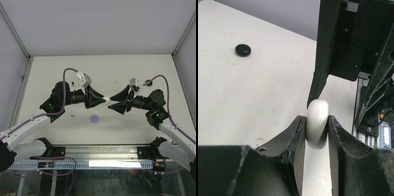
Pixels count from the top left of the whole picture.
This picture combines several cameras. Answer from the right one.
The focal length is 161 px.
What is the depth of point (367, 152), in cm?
6.7
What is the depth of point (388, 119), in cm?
55.0
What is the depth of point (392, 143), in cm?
49.8
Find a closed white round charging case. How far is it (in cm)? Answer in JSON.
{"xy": [317, 122], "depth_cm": 13.6}
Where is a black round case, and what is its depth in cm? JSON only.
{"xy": [243, 50], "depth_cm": 52.6}
